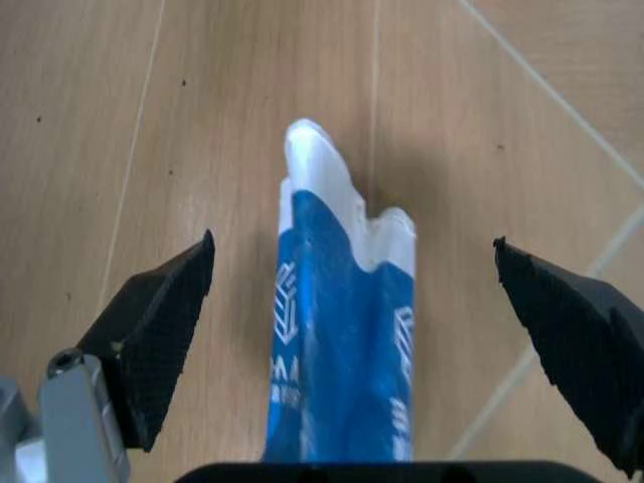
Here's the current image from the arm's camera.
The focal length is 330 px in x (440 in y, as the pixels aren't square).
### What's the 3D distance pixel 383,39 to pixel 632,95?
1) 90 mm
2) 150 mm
2)

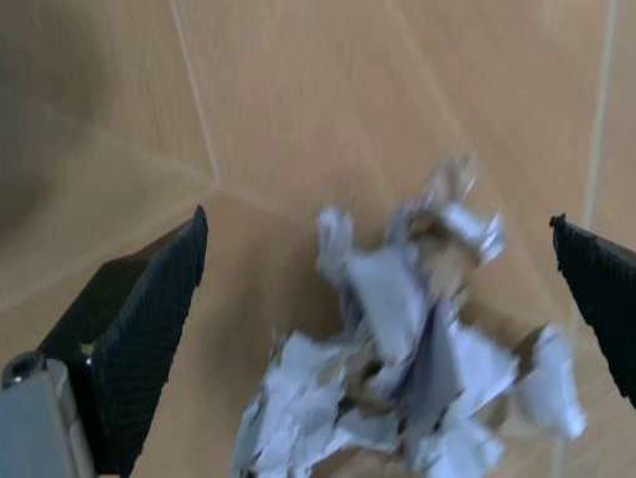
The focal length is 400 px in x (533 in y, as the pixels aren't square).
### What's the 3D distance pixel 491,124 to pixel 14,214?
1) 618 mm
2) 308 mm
2)

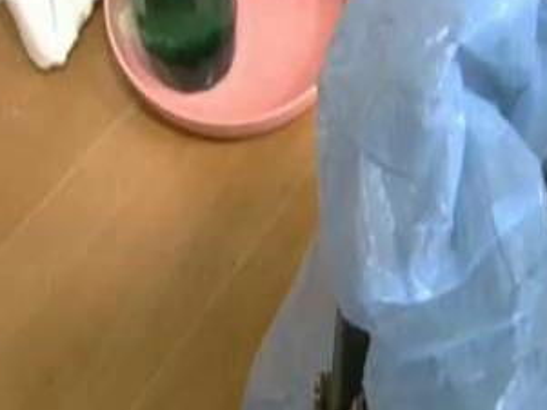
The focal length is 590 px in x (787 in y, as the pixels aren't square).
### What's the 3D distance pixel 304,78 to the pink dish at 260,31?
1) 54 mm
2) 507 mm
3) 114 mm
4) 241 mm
1)

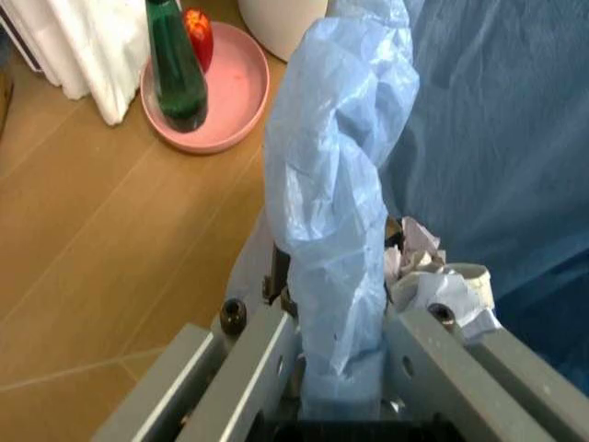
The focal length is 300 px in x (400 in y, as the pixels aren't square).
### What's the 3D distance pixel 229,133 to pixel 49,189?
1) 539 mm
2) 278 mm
2)

